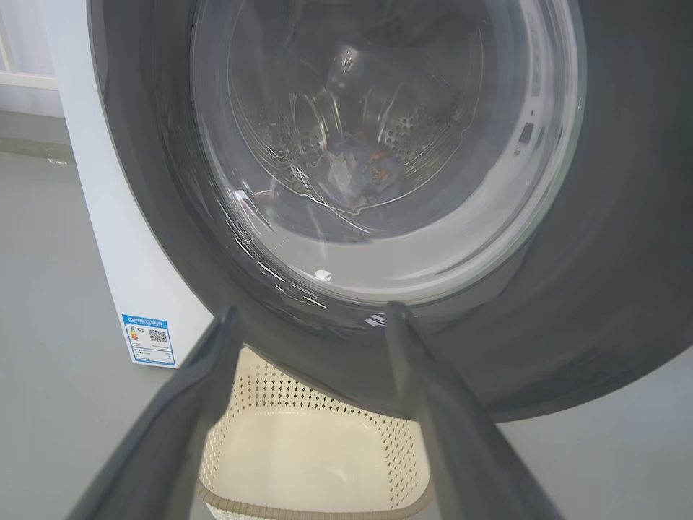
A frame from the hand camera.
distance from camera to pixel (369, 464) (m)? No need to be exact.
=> 0.51
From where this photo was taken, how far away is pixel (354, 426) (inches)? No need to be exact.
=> 22
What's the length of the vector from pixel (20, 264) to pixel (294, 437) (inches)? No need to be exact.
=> 26
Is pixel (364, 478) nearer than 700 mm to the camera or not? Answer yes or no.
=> Yes
